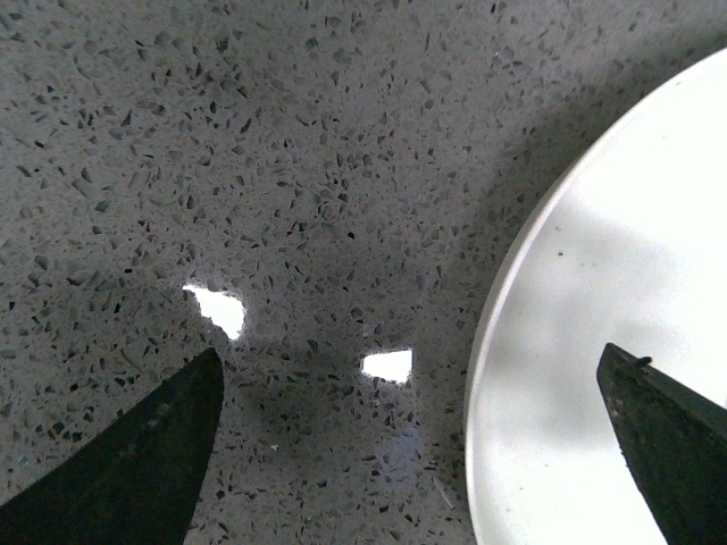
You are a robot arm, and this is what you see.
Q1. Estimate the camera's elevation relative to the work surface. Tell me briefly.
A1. It's 10.6 cm up.

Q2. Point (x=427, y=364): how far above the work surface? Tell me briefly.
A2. It's 0.0 cm up.

